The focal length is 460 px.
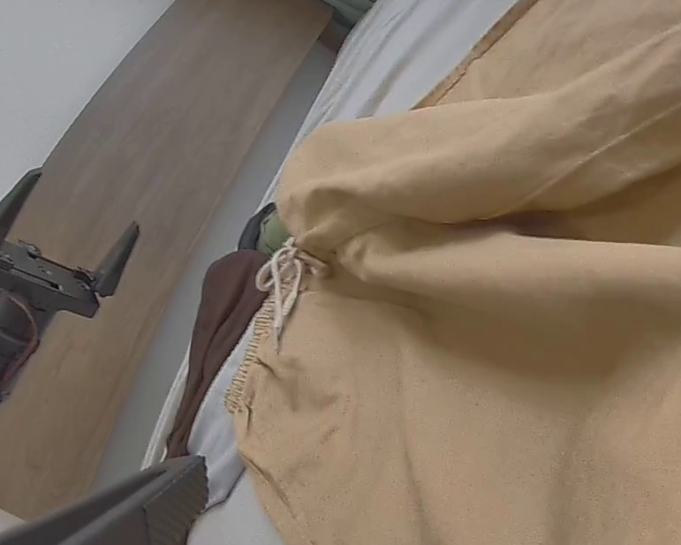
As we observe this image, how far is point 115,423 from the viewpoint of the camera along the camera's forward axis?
0.890 m

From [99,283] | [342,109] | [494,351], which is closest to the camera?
[494,351]

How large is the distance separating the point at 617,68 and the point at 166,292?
97.9 cm

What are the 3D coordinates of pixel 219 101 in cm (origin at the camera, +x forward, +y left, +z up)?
(111.3, 31.6, 42.6)

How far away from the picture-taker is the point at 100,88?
0.999m

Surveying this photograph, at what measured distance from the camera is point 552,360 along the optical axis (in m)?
0.155

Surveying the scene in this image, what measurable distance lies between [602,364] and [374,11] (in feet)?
3.963

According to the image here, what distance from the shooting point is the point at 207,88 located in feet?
3.626

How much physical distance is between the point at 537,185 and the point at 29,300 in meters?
0.394

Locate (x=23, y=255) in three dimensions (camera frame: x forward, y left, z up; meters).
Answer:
(0.364, 0.276, 0.010)

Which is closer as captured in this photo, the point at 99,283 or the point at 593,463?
the point at 593,463

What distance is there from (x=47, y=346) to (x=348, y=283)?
0.815 m

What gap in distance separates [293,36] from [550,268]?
1281mm

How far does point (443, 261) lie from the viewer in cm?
19.4

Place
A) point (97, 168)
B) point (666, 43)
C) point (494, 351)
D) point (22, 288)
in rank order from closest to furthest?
point (666, 43) → point (494, 351) → point (22, 288) → point (97, 168)

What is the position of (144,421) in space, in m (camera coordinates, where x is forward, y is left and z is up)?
(0.922, 0.413, -0.311)

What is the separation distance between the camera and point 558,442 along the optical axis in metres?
0.139

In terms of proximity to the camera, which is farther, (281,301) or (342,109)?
(342,109)

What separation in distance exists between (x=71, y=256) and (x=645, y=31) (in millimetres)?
1037

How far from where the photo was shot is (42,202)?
2.995ft

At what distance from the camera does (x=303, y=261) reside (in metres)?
0.415

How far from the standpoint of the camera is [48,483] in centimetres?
81.1
